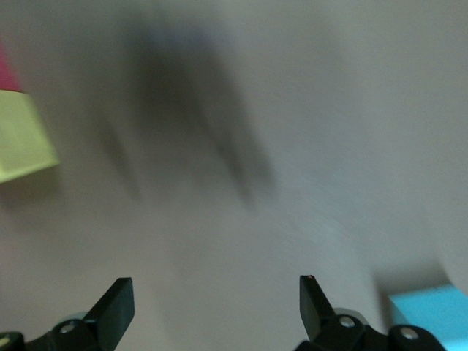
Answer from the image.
Is the gap between the fingertips and the yellow block at <26, 150> smaller than 20 in?
Answer:
Yes.
